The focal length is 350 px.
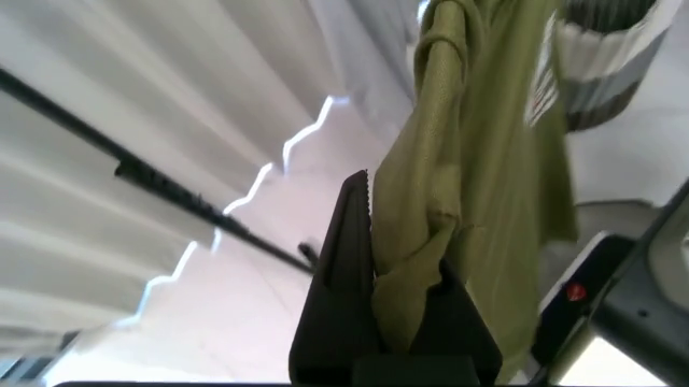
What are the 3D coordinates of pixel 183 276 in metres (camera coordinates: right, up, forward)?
(-0.623, -0.323, 1.372)

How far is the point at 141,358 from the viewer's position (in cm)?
127.4

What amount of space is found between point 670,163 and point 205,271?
4.910 feet

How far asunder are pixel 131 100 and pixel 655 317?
1187mm

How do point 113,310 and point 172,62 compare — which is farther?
point 113,310

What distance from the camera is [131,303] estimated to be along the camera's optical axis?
1.354m

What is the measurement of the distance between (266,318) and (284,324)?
0.076 meters

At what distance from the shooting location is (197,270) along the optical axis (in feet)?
4.473

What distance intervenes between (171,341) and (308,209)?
2.261 feet

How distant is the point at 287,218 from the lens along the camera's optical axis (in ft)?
4.307

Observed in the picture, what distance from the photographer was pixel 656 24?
2.023ft

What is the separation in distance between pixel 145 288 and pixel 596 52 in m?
1.605

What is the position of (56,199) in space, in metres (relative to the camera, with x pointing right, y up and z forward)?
(-0.836, -0.013, 1.013)

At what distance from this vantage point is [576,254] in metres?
0.651

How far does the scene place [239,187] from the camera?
1.408 m

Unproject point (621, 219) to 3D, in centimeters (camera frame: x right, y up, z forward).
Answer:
(52.3, -4.6, 64.5)

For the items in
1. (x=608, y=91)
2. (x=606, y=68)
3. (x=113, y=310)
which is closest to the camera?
(x=606, y=68)

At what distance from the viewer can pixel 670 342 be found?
0.249 meters

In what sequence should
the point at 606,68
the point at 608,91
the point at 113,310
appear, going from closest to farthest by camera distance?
the point at 606,68 → the point at 608,91 → the point at 113,310

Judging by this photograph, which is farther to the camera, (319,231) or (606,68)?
(319,231)

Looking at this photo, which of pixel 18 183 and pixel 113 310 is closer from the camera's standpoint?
pixel 18 183

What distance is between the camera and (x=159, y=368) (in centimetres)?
122.6

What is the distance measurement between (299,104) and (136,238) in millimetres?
771
